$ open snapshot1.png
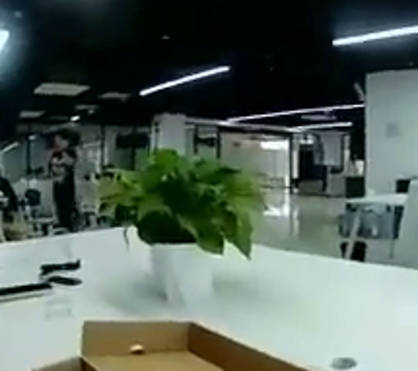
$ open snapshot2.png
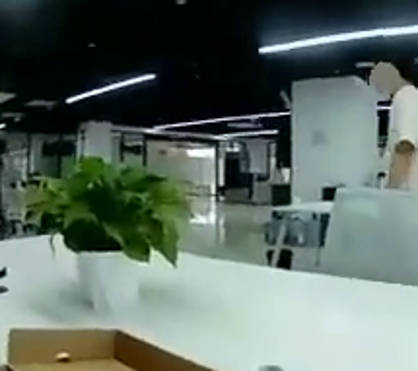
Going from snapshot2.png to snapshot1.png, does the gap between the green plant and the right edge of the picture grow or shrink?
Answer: Shrink
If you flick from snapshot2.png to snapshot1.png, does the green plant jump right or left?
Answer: Right
